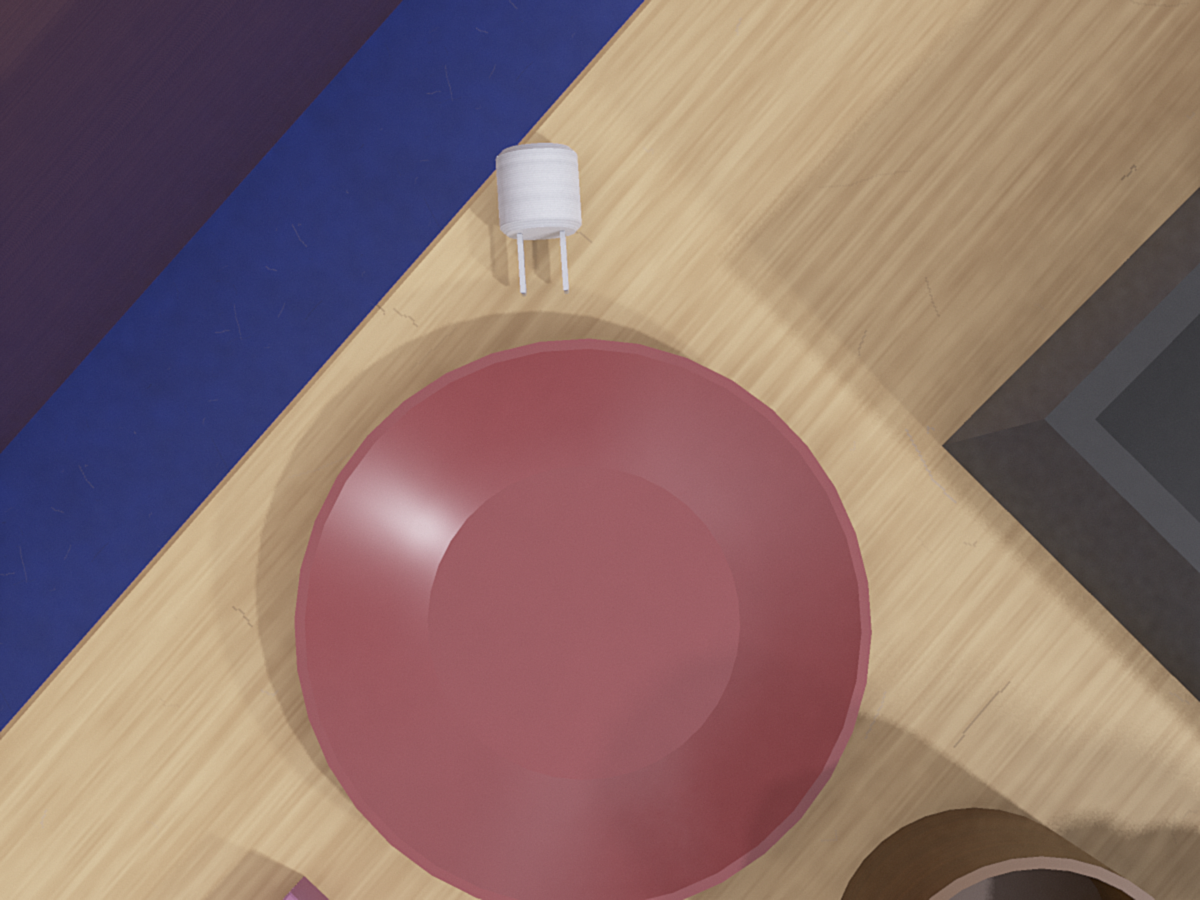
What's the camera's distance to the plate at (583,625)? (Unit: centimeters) 51.0 centimeters
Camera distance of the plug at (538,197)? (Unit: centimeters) 49.5 centimeters
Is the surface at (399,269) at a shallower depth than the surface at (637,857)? no
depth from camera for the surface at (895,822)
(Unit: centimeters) 51.1 centimeters
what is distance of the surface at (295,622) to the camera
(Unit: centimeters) 48.9 centimeters
